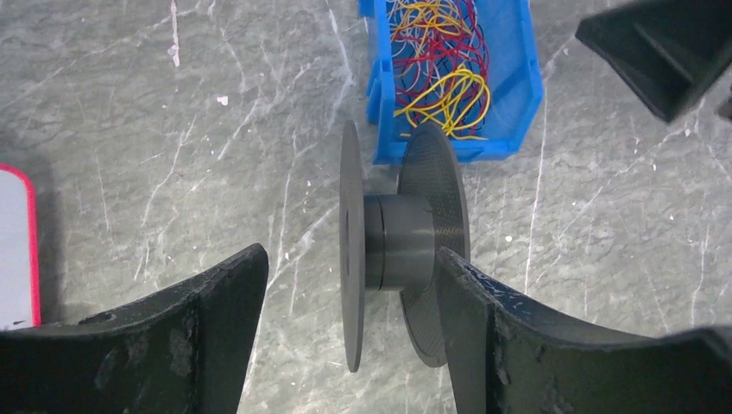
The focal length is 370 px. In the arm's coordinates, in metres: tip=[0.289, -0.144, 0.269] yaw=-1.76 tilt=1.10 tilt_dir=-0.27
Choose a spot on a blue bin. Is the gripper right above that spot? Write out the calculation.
Blue bin: at (517, 90)
Going straight down, the gripper lands at: (325, 274)
Gap right in the image: about 0.182 m
Gap up in the image: about 0.179 m
Image right, in the arm's axes = (cos(yaw), sin(yaw)) = (cos(-1.76), sin(-1.76)) = (-0.188, -0.982)
Image up, in the arm's axes = (-sin(yaw), cos(yaw)) = (0.982, -0.188)
Move = gap right * image right + gap up * image up = 0.182 * (-0.188, -0.982) + 0.179 * (0.982, -0.188) = (0.142, -0.212) m
New position = tip + move = (0.289, -0.144) + (0.142, -0.212) = (0.431, -0.356) m
Distance to move = sqrt(0.142^2 + (-0.212)^2) = 0.255 m
Lined up (within 0.02 m)? 0.255 >= 0.02, so no
